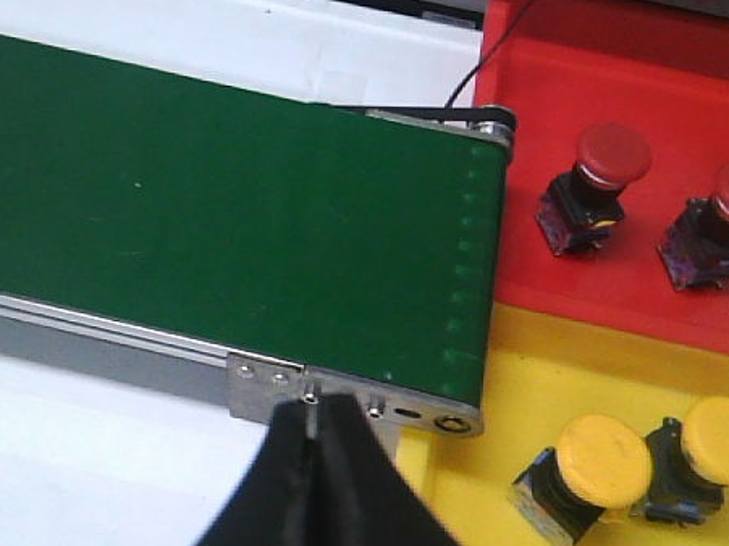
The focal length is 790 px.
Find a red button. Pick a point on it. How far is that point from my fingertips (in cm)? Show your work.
Where the fingertips would meet: pixel (328, 463), depth: about 11.7 cm
Red button: pixel (613, 154), depth: about 40.7 cm
Forward = object depth - fingertip depth = 40.7 - 11.7 = 29.0 cm
Right of the fingertips: about 15.2 cm
Down from the fingertips: about -7.8 cm
Straight-line distance = sqrt(forward^2 + right^2 + down^2) = sqrt(29.0^2 + 15.2^2 + (-7.8)^2) = 33.7 cm
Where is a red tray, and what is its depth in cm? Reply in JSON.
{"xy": [718, 92], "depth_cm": 54.3}
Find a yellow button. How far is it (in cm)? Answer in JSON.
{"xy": [728, 441], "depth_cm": 32.7}
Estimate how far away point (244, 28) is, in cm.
55.1
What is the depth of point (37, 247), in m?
0.365
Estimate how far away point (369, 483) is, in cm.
8.7
